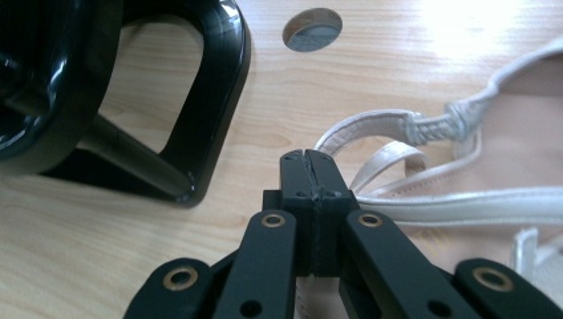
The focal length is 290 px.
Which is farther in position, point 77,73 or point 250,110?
point 250,110

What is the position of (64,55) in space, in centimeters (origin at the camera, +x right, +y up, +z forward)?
(-8.0, 3.9, 10.5)

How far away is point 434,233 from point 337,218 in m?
0.086

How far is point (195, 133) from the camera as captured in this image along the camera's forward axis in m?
0.205

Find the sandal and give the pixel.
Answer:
(465,205)

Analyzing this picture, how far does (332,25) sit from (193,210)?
180mm

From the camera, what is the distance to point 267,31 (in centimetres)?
24.9

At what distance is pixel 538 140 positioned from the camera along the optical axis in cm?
15.0

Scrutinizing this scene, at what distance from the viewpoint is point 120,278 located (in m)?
0.187

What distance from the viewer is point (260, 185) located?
187 mm

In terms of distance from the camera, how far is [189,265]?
2.37 inches

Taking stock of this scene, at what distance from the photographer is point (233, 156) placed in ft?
0.667

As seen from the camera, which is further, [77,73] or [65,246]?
[65,246]

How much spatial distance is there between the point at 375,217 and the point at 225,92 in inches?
6.62

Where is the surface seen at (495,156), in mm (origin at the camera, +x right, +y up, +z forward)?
(114, 2, 150)

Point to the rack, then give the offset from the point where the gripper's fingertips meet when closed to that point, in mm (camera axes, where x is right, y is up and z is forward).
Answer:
(199, 100), offset (-70, 54, 107)

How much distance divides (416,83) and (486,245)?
10.9cm

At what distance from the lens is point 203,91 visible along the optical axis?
0.730 feet

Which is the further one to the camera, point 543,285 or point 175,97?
point 175,97
